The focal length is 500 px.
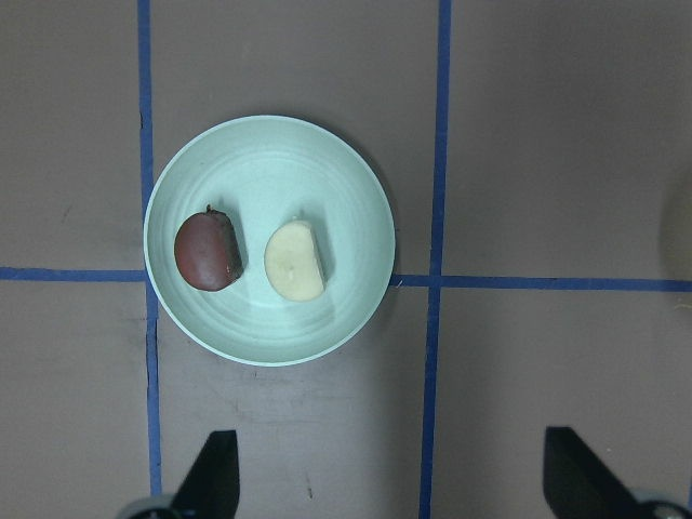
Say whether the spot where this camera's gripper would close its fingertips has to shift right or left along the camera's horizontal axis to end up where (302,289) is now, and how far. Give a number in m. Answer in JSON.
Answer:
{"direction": "left", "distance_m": 0.049}

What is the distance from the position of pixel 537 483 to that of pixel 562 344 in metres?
0.129

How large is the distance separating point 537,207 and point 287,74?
0.768 ft

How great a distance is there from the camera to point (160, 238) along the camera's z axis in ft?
1.337

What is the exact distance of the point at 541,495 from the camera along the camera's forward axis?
0.447 metres

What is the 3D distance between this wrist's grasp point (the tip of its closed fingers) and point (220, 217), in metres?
0.274

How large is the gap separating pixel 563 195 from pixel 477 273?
0.096 meters

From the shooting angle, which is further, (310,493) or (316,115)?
(310,493)

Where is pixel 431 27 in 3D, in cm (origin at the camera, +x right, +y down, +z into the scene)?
(6.5, -18.6, 40.2)

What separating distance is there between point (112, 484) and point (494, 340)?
1.197ft

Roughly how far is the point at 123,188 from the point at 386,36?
0.822 ft

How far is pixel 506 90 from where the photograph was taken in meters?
0.406

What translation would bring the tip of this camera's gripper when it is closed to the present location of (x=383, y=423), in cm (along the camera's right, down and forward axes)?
(1.7, 8.7, 28.0)

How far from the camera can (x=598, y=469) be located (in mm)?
120

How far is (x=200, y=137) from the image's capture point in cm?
38.8

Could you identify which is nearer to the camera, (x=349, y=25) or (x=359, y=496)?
(x=349, y=25)

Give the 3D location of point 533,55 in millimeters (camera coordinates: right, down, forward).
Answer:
(148, -164, 403)

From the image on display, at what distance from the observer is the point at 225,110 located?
411 mm

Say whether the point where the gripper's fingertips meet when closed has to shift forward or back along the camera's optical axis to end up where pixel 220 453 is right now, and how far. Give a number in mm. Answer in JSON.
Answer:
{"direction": "back", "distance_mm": 30}

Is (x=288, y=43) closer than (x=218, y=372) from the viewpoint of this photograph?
Yes

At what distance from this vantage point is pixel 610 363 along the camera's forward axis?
432 mm

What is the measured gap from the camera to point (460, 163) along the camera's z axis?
41.4 centimetres

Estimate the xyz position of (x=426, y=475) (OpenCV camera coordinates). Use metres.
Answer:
(0.068, 0.193, 0.446)

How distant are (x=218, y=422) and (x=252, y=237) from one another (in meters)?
0.168

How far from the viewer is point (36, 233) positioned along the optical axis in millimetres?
424
